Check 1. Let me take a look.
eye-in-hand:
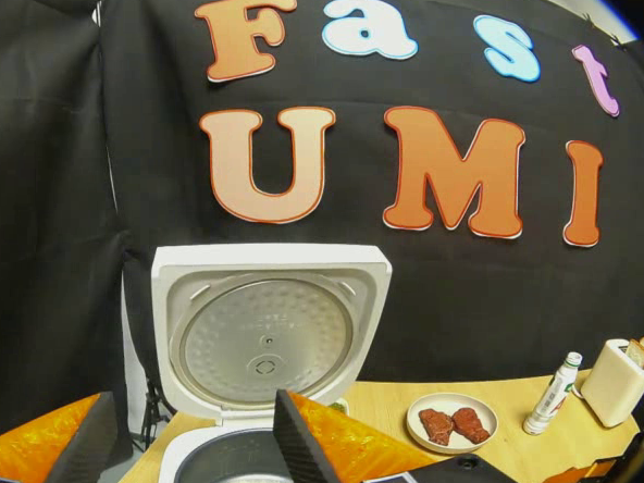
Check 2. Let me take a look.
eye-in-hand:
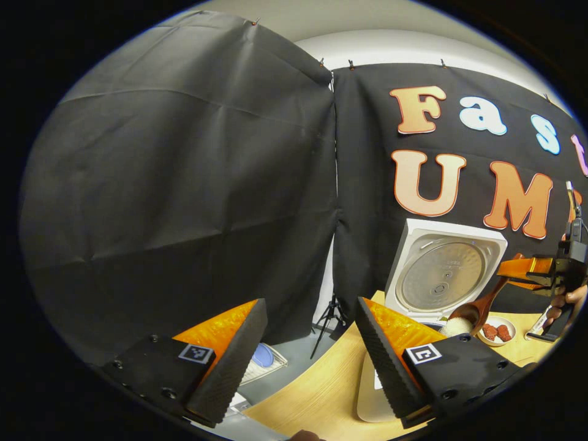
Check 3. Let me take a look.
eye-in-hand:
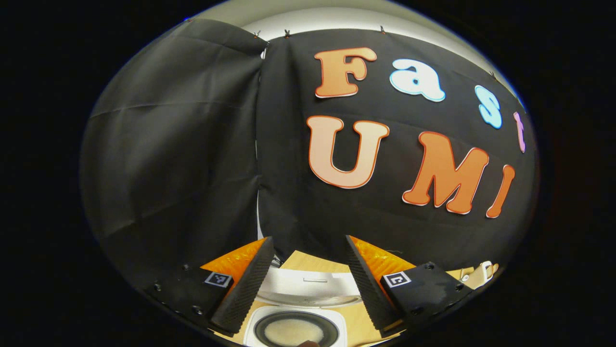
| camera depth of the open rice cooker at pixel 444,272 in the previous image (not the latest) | 11.6 in |
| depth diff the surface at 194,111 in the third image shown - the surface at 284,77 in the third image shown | -10.2 in |
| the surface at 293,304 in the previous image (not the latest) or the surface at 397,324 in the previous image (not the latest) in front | the surface at 397,324 in the previous image (not the latest) |
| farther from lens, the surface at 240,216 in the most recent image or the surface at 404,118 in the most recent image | the surface at 240,216 in the most recent image |
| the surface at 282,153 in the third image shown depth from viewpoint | 31.7 in |
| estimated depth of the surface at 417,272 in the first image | 32.8 in |
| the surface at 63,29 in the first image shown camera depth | 24.3 in |
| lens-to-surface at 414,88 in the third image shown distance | 15.9 in |
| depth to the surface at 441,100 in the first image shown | 29.7 in |
